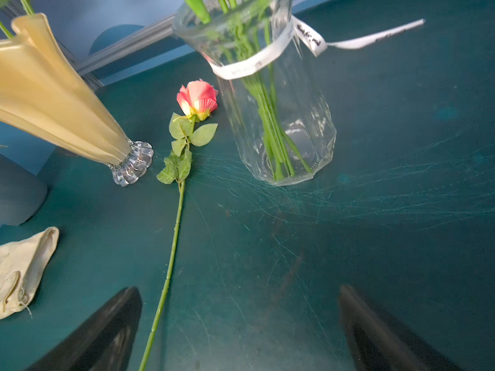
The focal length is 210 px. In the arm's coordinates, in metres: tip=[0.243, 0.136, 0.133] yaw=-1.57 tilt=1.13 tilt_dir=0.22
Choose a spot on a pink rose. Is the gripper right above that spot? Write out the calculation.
Pink rose: at (195, 97)
Going straight down, the gripper lands at: (294, 324)
Offset right in the image ≈ -0.112 m
Offset up in the image ≈ 0.307 m
Image right, in the arm's axes = (cos(yaw), sin(yaw)) = (cos(-1.57), sin(-1.57)) = (0.001, -1.000)
Image up, in the arm's axes = (-sin(yaw), cos(yaw)) = (1.000, 0.001)
Move = offset right × image right + offset up × image up = -0.112 × (0.001, -1.000) + 0.307 × (1.000, 0.001) = (0.307, 0.112) m
Goal = tip + move = (0.243, 0.136) + (0.307, 0.112) = (0.550, 0.248) m
Distance to move = √(0.307² + 0.112²) = 0.327 m
Lined up (within 0.02 m)? 0.327 ≥ 0.02, so no
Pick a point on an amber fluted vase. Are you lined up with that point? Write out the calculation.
Amber fluted vase: at (19, 85)
Going straight down, the gripper lands at: (294, 324)
Offset right in the image ≈ -0.243 m
Offset up in the image ≈ 0.209 m
Image right, in the arm's axes = (cos(yaw), sin(yaw)) = (cos(-1.57), sin(-1.57)) = (0.001, -1.000)
Image up, in the arm's axes = (-sin(yaw), cos(yaw)) = (1.000, 0.001)
Move = offset right × image right + offset up × image up = -0.243 × (0.001, -1.000) + 0.209 × (1.000, 0.001) = (0.209, 0.243) m
Goal = tip + move = (0.243, 0.136) + (0.209, 0.243) = (0.452, 0.379) m
Distance to move = √(0.209² + 0.243²) = 0.321 m
Lined up (within 0.02 m)? 0.321 ≥ 0.02, so no
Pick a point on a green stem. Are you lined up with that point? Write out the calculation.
Green stem: at (181, 184)
Going straight down, the gripper lands at: (294, 324)
Offset right in the image ≈ -0.146 m
Offset up in the image ≈ 0.172 m
Image right, in the arm's axes = (cos(yaw), sin(yaw)) = (cos(-1.57), sin(-1.57)) = (0.001, -1.000)
Image up, in the arm's axes = (-sin(yaw), cos(yaw)) = (1.000, 0.001)
Move = offset right × image right + offset up × image up = -0.146 × (0.001, -1.000) + 0.172 × (1.000, 0.001) = (0.172, 0.146) m
Goal = tip + move = (0.243, 0.136) + (0.172, 0.146) = (0.415, 0.282) m
Distance to move = √(0.172² + 0.146²) = 0.226 m
Lined up (within 0.02 m)? 0.226 ≥ 0.02, so no
